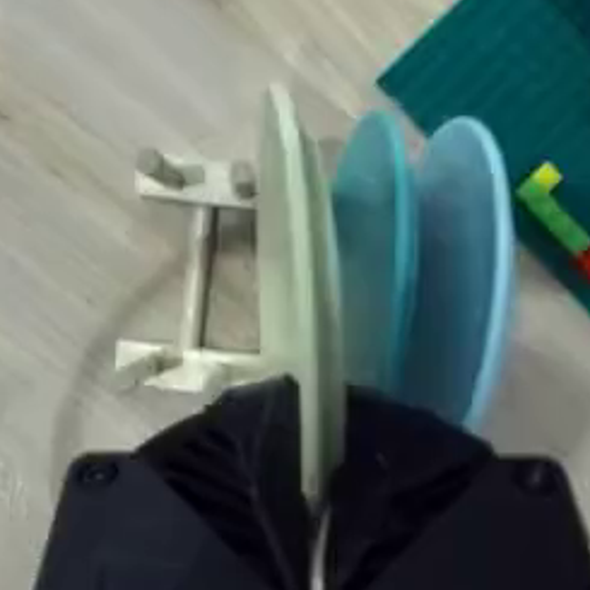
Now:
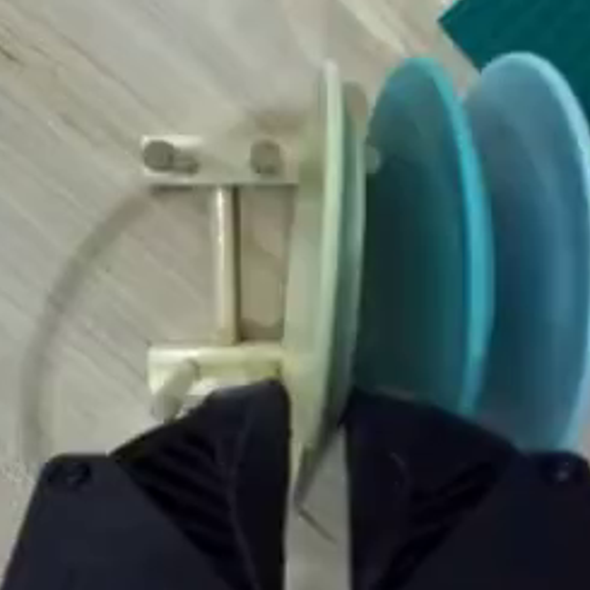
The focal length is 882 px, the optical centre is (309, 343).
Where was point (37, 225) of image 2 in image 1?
[25, 263]
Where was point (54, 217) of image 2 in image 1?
[40, 256]
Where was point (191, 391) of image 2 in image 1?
[163, 410]
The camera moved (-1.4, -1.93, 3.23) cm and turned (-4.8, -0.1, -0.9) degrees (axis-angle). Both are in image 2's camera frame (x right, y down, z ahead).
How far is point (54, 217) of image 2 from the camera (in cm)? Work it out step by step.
Match in image 1: (40, 256)
Lens distortion: small
With the camera's turn undone = (40, 256) rotated by (4.8, 0.1, 0.9) degrees = (40, 176)
Disparity in y = 176 - 217 = -41 px
Pixels from centre = 176 - 343 = -167 px
Depth = (focal length * move down - pixels from centre * move ahead) / disparity = (882 * (-1.93) - (-167) * 3.23) / (-41) = (-1702.26 - (-539.41)) / (-41) = -1162.85 / (-41) = 28.4 cm
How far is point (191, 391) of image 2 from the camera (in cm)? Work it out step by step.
Match in image 1: (163, 410)
Lens distortion: small
With the camera's turn undone = (163, 410) rotated by (4.8, 0.1, 0.9) degrees = (165, 334)
Disparity in y = 334 - 391 = -57 px
Pixels from centre = 334 - 343 = -9 px
Depth = (focal length * move down - pixels from centre * move ahead) / disparity = (882 * (-1.93) - (-9) * 3.23) / (-57) = (-1702.26 - (-29.07)) / (-57) = -1673.19 / (-57) = 29.4 cm
